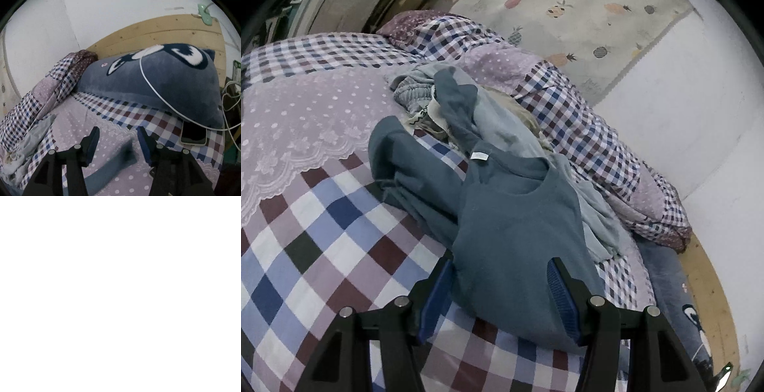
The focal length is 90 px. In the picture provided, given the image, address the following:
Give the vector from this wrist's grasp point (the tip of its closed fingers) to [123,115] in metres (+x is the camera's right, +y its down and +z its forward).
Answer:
(0.017, 0.006, 0.240)

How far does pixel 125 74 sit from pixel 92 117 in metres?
0.251

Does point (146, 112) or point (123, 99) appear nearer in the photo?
point (146, 112)

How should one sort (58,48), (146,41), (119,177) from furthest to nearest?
(58,48), (146,41), (119,177)

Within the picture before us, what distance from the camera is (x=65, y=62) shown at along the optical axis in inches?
25.79

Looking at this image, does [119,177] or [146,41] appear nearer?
[119,177]

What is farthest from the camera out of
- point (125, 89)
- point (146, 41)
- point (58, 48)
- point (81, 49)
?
point (81, 49)

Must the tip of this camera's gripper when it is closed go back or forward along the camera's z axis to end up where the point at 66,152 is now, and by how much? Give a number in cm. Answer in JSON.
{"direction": "back", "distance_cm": 6.5}

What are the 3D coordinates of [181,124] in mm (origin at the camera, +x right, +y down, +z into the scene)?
(190, 62, 233)

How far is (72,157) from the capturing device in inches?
2.32

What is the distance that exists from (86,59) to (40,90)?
512 millimetres

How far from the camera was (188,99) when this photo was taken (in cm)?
19.5

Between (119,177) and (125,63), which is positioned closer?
(119,177)

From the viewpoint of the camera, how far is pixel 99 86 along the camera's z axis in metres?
0.551

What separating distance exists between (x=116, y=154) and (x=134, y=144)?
57mm

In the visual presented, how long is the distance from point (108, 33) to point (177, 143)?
94.3cm

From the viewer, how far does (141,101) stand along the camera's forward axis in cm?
34.0

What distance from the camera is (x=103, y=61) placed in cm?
63.2

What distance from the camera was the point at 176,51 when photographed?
0.713ft

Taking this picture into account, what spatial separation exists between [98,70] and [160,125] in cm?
50.9

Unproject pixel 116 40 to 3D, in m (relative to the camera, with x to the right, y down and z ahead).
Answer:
(-0.021, -0.506, 0.609)

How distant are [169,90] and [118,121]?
0.710 ft

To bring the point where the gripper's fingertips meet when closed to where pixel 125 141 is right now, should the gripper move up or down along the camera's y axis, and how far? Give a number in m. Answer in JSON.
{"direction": "down", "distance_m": 0.073}

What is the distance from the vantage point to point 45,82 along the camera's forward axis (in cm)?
58.0

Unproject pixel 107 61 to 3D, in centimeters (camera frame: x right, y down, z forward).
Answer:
(-7.8, -29.4, 58.1)

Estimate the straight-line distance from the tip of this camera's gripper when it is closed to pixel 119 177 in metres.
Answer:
0.141

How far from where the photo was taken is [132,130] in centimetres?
28.9
